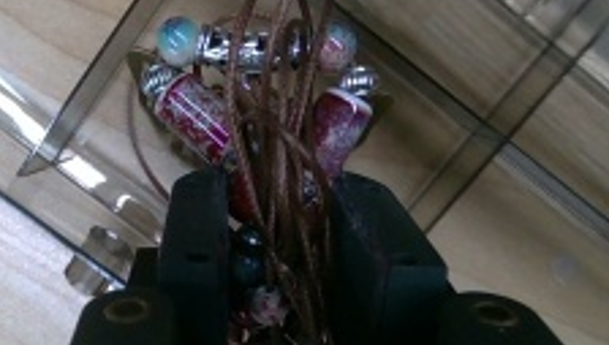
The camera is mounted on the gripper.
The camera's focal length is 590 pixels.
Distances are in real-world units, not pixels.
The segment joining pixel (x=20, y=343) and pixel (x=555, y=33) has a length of 14 centimeters.
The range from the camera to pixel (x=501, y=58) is 14 centimeters.
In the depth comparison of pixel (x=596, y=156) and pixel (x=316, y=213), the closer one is pixel (x=316, y=213).
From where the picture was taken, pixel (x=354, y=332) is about 8 centimeters away.
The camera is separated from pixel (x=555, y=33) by 14 centimeters.
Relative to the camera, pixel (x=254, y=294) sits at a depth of 9 centimeters.
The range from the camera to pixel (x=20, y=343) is 14 centimeters.
